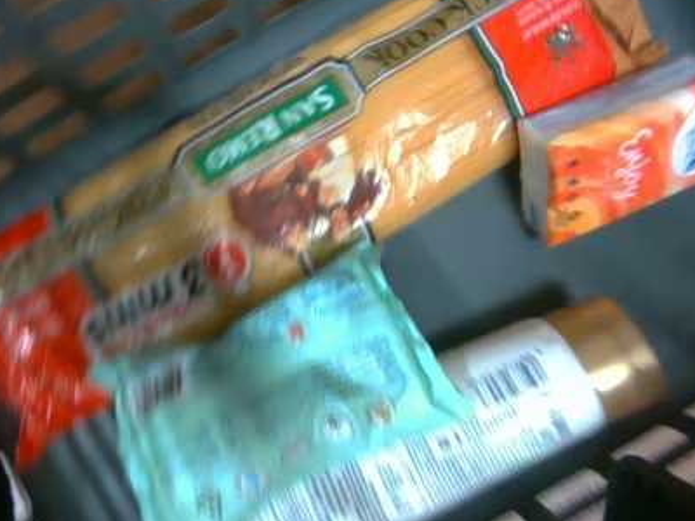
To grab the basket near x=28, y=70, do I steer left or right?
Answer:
Hmm, left.
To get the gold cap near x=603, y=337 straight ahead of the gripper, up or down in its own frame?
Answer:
Move the gripper down.
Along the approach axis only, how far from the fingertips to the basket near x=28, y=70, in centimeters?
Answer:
Around 12.4 cm to go.
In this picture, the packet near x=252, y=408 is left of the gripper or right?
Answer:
For the packet near x=252, y=408, it's left.
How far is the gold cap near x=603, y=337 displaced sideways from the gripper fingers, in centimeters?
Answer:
About 11.7 cm right.
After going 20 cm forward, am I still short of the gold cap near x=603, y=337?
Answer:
no
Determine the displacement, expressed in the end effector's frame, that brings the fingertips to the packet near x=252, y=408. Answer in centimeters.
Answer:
You'd move 1.7 cm left, 6.0 cm down and 9.7 cm forward.
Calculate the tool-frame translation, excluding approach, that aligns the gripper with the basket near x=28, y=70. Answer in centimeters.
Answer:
Aligning the claw with the basket near x=28, y=70 in the gripper frame takes 8.8 cm left and 5.6 cm up.
